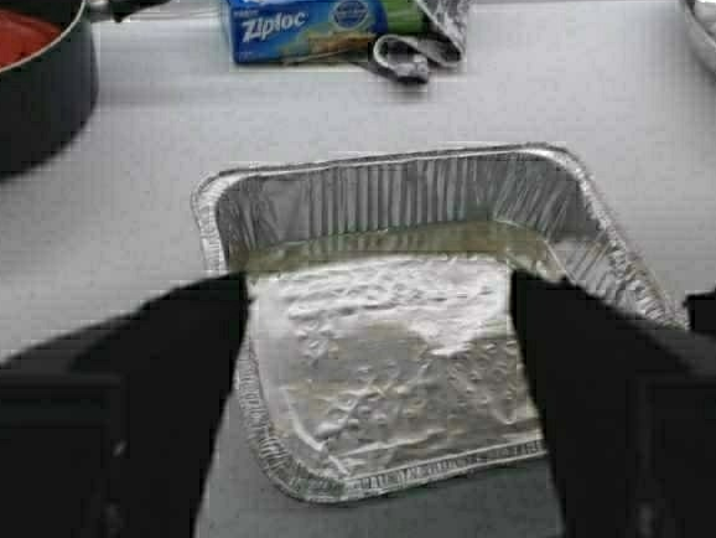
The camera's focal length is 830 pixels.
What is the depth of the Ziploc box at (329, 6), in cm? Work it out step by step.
Physical size ≈ 17.0 cm
Edges: (223, 15), (412, 0)
Apparent size = sqrt((412 - 223)^2 + (15 - 0)^2) = 190 px
Distance = focal length * physical size / apparent size = 830 * 17.0 / 190 = 74.3 cm
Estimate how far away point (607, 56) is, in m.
0.84
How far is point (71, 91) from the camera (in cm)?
62.1
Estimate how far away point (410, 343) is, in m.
0.56
